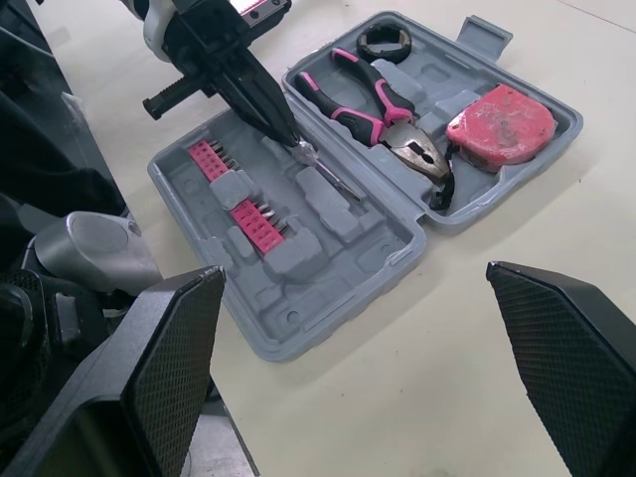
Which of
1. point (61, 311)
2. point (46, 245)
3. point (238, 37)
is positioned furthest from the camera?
point (46, 245)

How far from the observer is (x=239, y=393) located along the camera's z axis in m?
0.23

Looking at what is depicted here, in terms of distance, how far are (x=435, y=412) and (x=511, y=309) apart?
0.13 m

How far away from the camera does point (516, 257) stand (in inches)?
9.14

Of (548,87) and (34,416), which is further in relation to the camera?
(548,87)

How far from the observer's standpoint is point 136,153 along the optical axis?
13.70 inches

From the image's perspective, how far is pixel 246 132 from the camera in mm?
319

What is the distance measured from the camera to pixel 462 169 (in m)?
0.26

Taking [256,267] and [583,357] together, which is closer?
[583,357]

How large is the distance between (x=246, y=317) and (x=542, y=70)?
0.29m

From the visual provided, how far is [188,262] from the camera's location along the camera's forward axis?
0.908 ft

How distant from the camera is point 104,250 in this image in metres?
0.41

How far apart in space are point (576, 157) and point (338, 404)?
220 mm

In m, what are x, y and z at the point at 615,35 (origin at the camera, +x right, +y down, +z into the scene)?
(0.231, -0.161, 0.306)

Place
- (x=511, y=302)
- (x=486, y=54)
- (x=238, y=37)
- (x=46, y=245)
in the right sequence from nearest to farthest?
(x=511, y=302)
(x=238, y=37)
(x=486, y=54)
(x=46, y=245)

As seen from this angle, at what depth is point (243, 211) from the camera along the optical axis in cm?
26.6

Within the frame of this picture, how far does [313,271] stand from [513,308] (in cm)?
15.8

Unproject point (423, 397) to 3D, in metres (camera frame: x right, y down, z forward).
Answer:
(0.055, 0.083, 0.207)

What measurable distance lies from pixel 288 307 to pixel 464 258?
11.1cm

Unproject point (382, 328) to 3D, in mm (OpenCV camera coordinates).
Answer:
(36, 51, 228)

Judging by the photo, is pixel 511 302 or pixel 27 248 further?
pixel 27 248

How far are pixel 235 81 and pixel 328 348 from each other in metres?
0.18

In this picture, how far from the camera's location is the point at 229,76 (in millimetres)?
258
